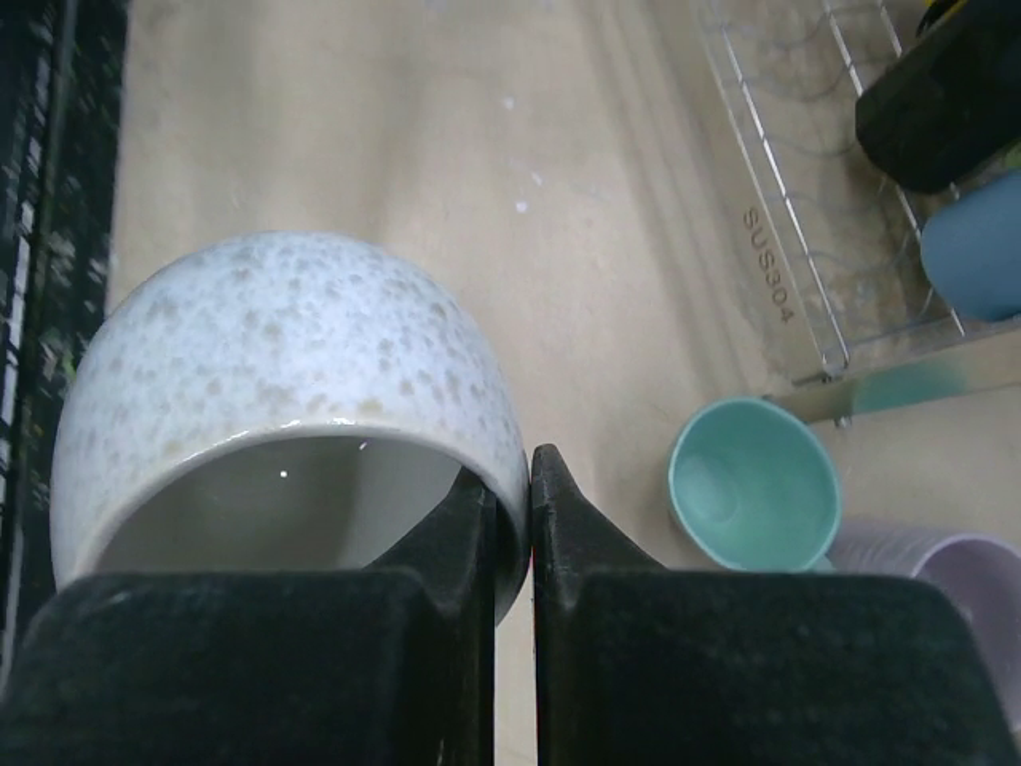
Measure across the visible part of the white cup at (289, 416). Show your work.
Physical size: about 8.2 cm
Edges: (67, 401), (519, 433)
Size in the image = sqrt((519 - 67)^2 + (433 - 401)^2) = 453 px
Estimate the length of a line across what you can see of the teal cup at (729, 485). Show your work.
Physical size: about 8.8 cm
Edges: (670, 485), (838, 485)
Size in the image = 838 - 670 = 168 px
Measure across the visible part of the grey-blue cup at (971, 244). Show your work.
Physical size: about 7.0 cm
Edges: (971, 193), (971, 316)
Size in the image = 316 - 193 = 123 px
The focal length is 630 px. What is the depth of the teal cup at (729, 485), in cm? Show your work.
Distance = focal length * physical size / size in the image = 630 * 8.8 / 168 = 33.0 cm
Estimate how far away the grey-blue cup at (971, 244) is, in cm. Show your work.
Distance = focal length * physical size / size in the image = 630 * 7.0 / 123 = 35.9 cm
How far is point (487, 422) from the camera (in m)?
0.116
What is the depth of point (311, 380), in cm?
9.8
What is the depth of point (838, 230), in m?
0.424
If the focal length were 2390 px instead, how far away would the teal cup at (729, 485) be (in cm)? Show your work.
Distance = focal length * physical size / size in the image = 2390 * 8.8 / 168 = 125.2 cm
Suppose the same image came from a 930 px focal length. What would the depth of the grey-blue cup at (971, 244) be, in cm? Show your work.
Distance = focal length * physical size / size in the image = 930 * 7.0 / 123 = 52.9 cm
